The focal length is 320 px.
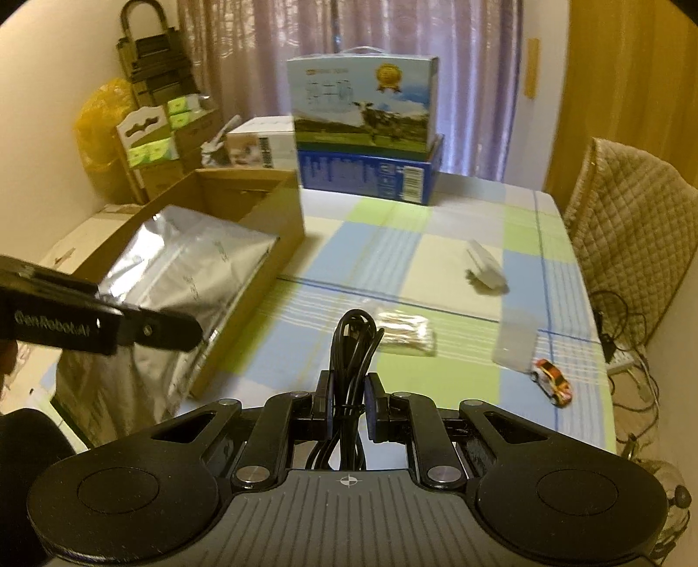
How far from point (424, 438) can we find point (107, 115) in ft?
5.905

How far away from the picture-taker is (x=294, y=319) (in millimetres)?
434

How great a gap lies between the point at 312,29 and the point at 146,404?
1.769 metres

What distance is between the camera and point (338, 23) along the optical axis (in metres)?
1.132

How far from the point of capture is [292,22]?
1196mm

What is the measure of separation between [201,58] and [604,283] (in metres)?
2.320

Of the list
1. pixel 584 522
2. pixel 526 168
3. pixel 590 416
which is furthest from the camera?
pixel 526 168

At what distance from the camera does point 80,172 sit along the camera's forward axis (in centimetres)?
121.3

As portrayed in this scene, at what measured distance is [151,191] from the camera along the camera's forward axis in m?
1.253

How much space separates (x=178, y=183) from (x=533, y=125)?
39.03 inches

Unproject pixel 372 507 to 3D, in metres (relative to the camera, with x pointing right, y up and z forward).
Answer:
(0.004, -0.036, 0.048)

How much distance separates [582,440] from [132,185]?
5.988 feet

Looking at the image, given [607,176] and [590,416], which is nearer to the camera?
[590,416]

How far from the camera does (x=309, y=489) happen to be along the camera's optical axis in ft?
0.174

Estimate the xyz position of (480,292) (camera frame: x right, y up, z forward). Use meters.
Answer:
(0.194, 0.013, 0.451)

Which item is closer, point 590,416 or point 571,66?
point 590,416

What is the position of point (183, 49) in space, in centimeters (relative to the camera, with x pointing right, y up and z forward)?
(-106.4, 162.7, 143.4)

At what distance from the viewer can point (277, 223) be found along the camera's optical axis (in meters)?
0.455

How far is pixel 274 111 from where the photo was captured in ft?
5.287

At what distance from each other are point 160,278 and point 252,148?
61.8 centimetres

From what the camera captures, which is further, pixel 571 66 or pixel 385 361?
pixel 571 66

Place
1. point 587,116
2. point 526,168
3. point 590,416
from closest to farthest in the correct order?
point 590,416 < point 587,116 < point 526,168

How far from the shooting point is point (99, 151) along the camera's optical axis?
115.1cm
